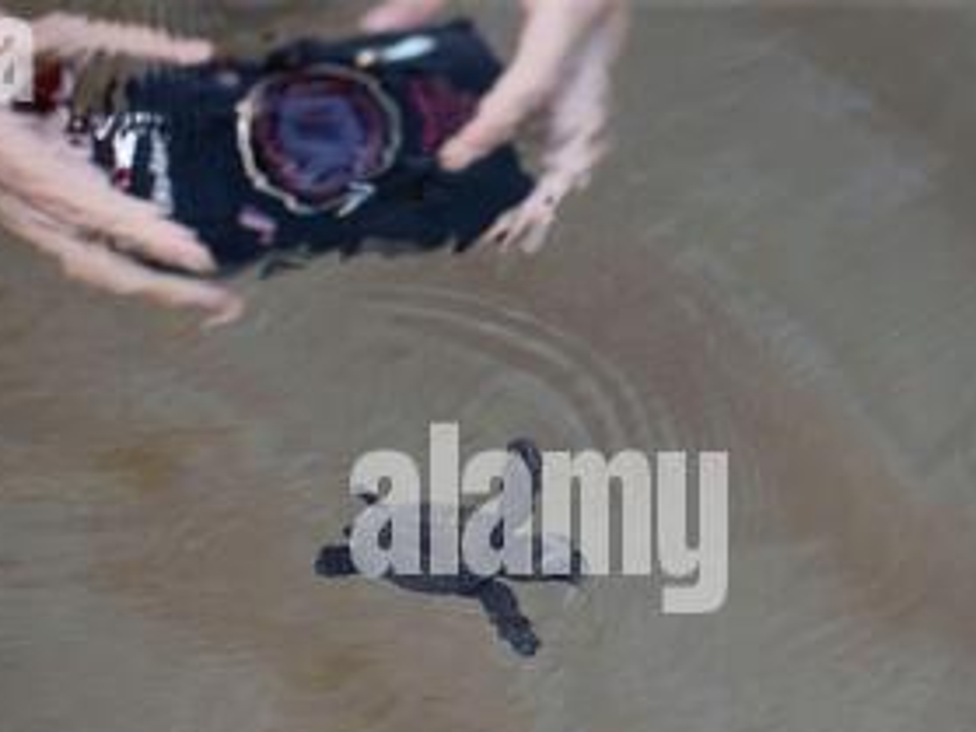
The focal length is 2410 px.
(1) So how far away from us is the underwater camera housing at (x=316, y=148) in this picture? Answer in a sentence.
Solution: It's about 65.8 centimeters away.
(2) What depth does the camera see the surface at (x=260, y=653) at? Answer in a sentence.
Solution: It's about 67.3 centimeters away.
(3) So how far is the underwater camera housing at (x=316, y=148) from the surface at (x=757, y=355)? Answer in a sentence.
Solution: I get 13.5 centimeters.
